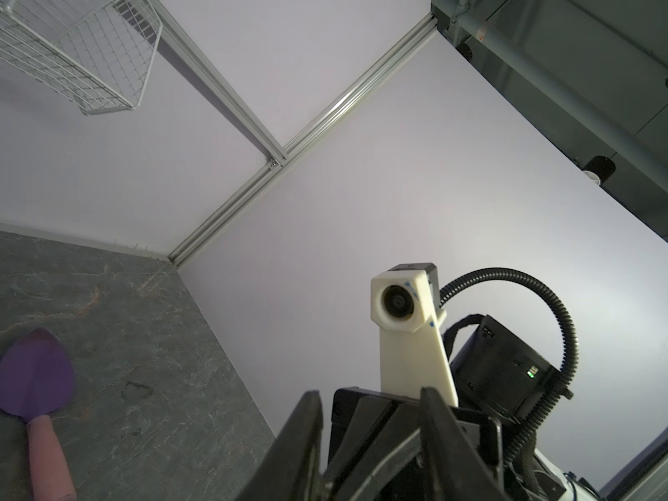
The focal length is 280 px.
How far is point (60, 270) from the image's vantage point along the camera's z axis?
1.692ft

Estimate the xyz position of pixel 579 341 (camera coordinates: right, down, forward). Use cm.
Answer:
(55.0, 19.0, 57.1)

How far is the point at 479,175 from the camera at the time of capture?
678 mm

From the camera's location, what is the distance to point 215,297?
79.2 centimetres

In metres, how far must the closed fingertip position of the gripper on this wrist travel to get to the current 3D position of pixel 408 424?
0.060

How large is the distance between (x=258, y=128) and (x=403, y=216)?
15.48 inches

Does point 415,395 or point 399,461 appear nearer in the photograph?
point 399,461

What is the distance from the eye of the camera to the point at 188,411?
0.516 metres

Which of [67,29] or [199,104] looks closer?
[67,29]

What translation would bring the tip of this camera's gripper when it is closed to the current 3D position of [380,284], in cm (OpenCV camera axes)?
(1.8, -3.1, 7.3)

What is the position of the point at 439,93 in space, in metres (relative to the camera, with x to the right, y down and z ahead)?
(0.291, -0.404, 0.738)

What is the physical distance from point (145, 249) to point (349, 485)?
79.4cm

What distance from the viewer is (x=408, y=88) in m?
0.763

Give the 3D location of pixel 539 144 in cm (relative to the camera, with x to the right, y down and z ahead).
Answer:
(52.2, -25.2, 65.4)

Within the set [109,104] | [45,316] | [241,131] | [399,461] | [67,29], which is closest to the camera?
[399,461]

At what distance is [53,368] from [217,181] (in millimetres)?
463

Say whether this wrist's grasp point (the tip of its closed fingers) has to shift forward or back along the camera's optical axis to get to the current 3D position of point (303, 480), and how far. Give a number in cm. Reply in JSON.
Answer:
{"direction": "back", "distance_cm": 2.2}

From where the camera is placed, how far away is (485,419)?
147 mm

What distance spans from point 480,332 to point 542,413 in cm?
6.2

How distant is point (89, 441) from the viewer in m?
0.383

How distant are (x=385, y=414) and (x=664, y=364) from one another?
0.782 m

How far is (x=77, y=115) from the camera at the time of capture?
0.474 meters

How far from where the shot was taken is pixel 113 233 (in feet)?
2.173

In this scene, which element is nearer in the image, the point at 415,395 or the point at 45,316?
the point at 415,395

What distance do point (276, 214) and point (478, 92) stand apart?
62.9cm

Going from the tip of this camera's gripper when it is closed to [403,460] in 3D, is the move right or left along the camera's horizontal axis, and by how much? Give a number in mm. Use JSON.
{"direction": "right", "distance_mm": 21}

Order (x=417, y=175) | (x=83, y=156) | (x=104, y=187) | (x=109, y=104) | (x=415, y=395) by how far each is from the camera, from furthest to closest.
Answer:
(x=417, y=175) → (x=104, y=187) → (x=83, y=156) → (x=109, y=104) → (x=415, y=395)
